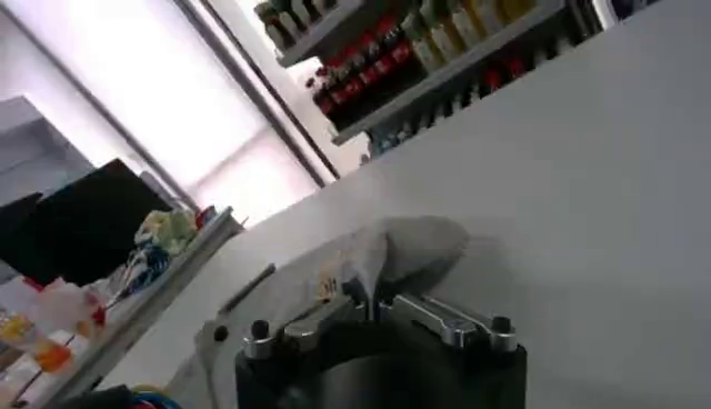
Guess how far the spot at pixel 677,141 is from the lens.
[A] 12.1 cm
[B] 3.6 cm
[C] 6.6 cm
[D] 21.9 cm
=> D
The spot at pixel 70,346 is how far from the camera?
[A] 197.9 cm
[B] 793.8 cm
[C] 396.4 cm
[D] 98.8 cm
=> D
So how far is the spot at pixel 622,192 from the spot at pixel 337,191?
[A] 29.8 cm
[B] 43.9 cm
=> B
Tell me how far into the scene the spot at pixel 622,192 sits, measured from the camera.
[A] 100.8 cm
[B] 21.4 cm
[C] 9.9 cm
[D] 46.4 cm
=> B
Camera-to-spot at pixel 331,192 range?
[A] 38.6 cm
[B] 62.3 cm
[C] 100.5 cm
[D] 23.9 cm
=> B
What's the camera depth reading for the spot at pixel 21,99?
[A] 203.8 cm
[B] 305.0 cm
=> B
